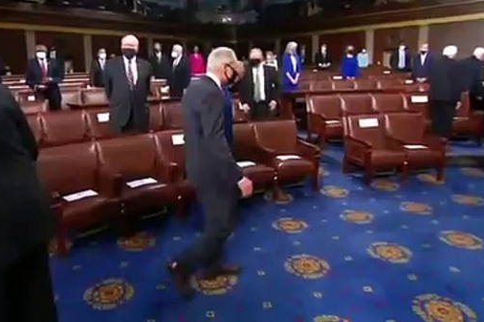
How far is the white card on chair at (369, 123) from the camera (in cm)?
485.2
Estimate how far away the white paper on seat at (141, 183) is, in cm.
347.8
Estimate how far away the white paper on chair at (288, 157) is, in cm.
412.9
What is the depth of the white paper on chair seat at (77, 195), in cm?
320.1
